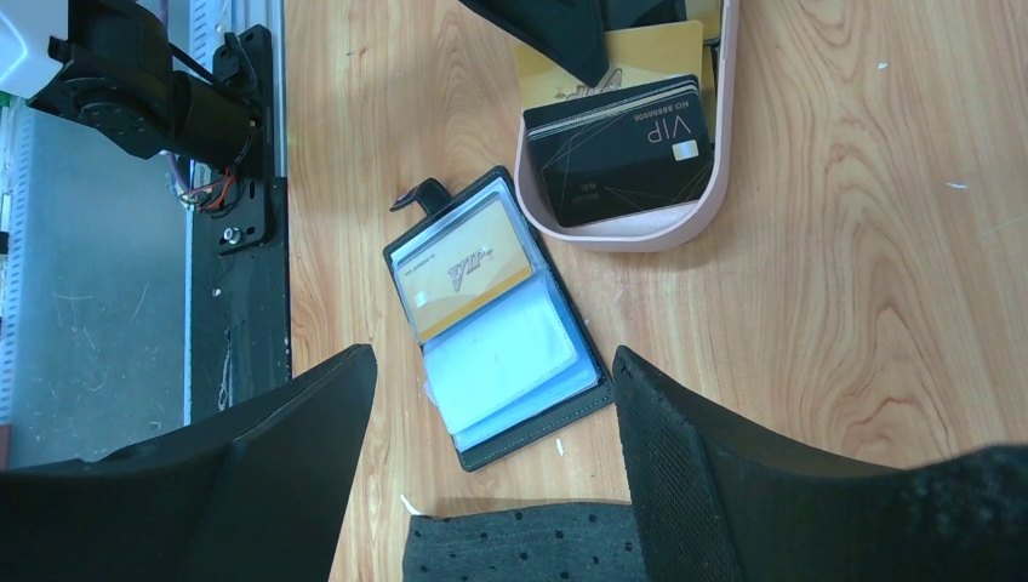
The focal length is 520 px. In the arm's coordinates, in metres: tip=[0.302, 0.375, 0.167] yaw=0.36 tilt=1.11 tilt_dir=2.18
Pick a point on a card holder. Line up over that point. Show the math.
Card holder: at (544, 397)
Spot straight below the gripper: (619, 369)
Offset right in the picture ~ -0.038 m
Offset up in the picture ~ -0.015 m
Picture right, in the arm's axes = (cos(yaw), sin(yaw)) = (cos(0.36), sin(0.36)) = (0.936, 0.352)
Picture up, in the arm's axes = (-sin(yaw), cos(yaw)) = (-0.352, 0.936)
Move = offset right * picture right + offset up * picture up = -0.038 * (0.936, 0.352) + (-0.015) * (-0.352, 0.936) = (-0.030, -0.027) m
Target = tip + move = (0.302, 0.375) + (-0.030, -0.027) = (0.272, 0.348) m
Length of the move = sqrt((-0.030)**2 + (-0.027)**2) = 0.040 m
Lined up to begin with (within 0.02 m)? 0.040 >= 0.02, so no
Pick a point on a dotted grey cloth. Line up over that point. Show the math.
Dotted grey cloth: at (561, 540)
Spot straight below the gripper: (619, 369)
Offset right in the picture ~ -0.033 m
Offset up in the picture ~ -0.089 m
Picture right, in the arm's axes = (cos(yaw), sin(yaw)) = (cos(0.36), sin(0.36)) = (0.936, 0.352)
Picture up, in the arm's axes = (-sin(yaw), cos(yaw)) = (-0.352, 0.936)
Move = offset right * picture right + offset up * picture up = -0.033 * (0.936, 0.352) + (-0.089) * (-0.352, 0.936) = (0.000, -0.095) m
Target = tip + move = (0.302, 0.375) + (0.000, -0.095) = (0.302, 0.280) m
Length of the move = sqrt(0.000**2 + (-0.095)**2) = 0.095 m
Lined up to begin with (within 0.02 m)? 0.095 >= 0.02, so no
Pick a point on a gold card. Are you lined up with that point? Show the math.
Gold card: at (469, 266)
Spot straight below the gripper: (619, 369)
Offset right in the picture ~ -0.087 m
Offset up in the picture ~ 0.062 m
Picture right, in the arm's axes = (cos(yaw), sin(yaw)) = (cos(0.36), sin(0.36)) = (0.936, 0.352)
Picture up, in the arm's axes = (-sin(yaw), cos(yaw)) = (-0.352, 0.936)
Move = offset right * picture right + offset up * picture up = -0.087 * (0.936, 0.352) + 0.062 * (-0.352, 0.936) = (-0.103, 0.027) m
Target = tip + move = (0.302, 0.375) + (-0.103, 0.027) = (0.199, 0.402) m
Length of the move = sqrt((-0.103)**2 + 0.027**2) = 0.106 m
Lined up (within 0.02 m)? 0.106 >= 0.02, so no
